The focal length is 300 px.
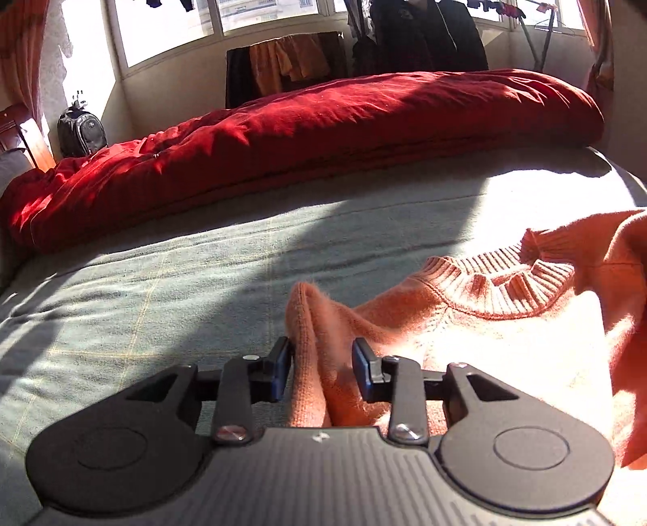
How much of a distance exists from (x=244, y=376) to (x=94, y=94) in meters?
2.170

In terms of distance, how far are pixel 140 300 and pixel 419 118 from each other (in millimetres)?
536

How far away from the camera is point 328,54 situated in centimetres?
125.4

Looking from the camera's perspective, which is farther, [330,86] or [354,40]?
[354,40]

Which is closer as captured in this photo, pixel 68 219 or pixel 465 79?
pixel 68 219

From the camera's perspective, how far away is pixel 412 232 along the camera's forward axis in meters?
0.340

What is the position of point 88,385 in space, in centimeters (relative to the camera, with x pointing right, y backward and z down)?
(-24.3, -23.0, 11.7)

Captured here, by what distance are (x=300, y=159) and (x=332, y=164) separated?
5.7cm

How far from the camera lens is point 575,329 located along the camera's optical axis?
0.181 meters

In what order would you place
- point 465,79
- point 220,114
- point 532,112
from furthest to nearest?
point 220,114 → point 465,79 → point 532,112

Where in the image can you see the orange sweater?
(506, 348)

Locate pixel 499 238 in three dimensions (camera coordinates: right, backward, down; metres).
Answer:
(0.208, -0.305, -0.041)

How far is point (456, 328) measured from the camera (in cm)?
21.6

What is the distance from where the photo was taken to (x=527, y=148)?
0.514m

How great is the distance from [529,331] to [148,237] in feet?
1.787

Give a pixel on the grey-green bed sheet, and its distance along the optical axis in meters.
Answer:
[182,283], 0.342 meters

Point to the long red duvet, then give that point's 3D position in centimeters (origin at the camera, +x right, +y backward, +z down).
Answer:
(324, 134), at (0.7, -48.4, -24.0)

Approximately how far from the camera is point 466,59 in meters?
1.117

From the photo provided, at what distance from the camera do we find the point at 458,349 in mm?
201

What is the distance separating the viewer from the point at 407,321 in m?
0.226
